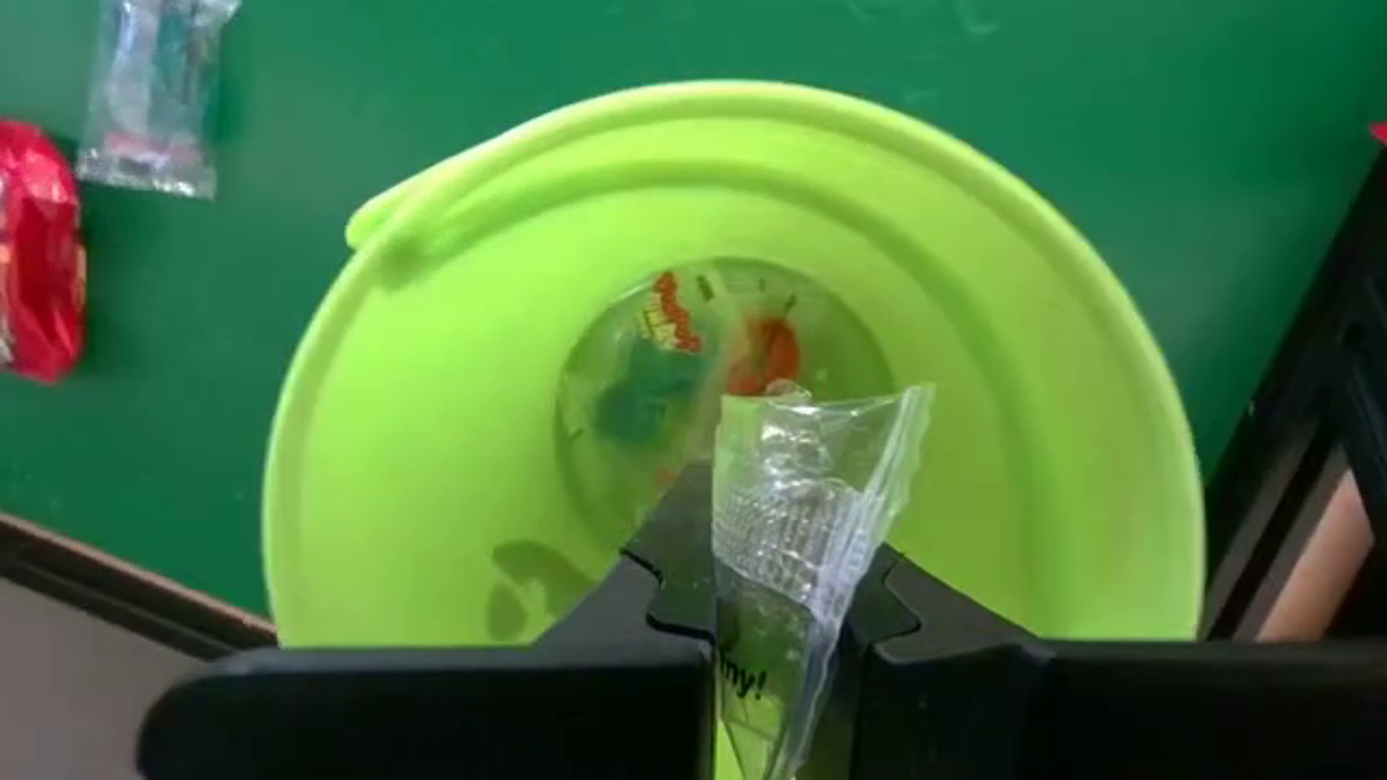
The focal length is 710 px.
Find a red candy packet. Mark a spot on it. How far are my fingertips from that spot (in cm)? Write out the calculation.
Where the fingertips would meet: pixel (758, 505), depth ~ 10.9 cm
Red candy packet: pixel (40, 241), depth ~ 21.6 cm
Forward = object depth - fingertip depth = 21.6 - 10.9 = 10.7 cm
Right of the fingertips ~ -21.1 cm
Down from the fingertips ~ -6.3 cm
Total distance = sqrt(forward**2 + right**2 + down**2) = sqrt(10.7**2 + (-21.1)**2 + (-6.3)**2) = 24.5 cm
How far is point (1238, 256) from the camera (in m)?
0.204
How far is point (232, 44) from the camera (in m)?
0.219
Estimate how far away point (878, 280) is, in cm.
16.9
